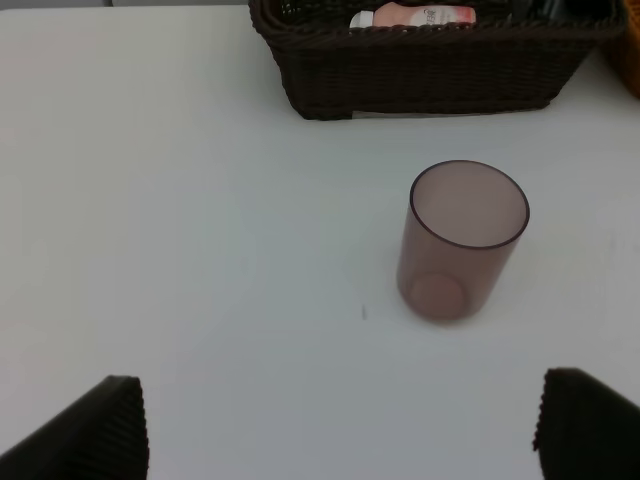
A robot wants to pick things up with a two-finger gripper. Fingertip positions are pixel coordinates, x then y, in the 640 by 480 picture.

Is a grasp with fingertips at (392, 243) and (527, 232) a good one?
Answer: Yes

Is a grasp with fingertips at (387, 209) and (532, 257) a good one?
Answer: Yes

